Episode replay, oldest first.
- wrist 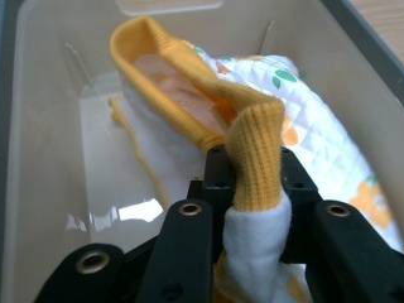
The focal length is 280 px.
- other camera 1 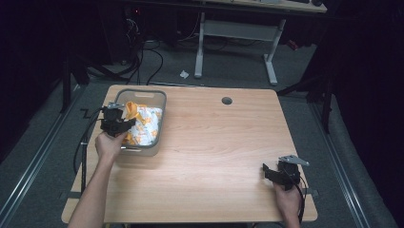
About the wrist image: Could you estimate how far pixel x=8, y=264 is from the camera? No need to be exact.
0.10 m

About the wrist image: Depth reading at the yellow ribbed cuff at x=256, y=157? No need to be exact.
0.07 m

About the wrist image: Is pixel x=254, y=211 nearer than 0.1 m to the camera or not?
Yes

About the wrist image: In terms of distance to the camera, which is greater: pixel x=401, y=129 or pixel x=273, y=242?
Pixel x=401, y=129

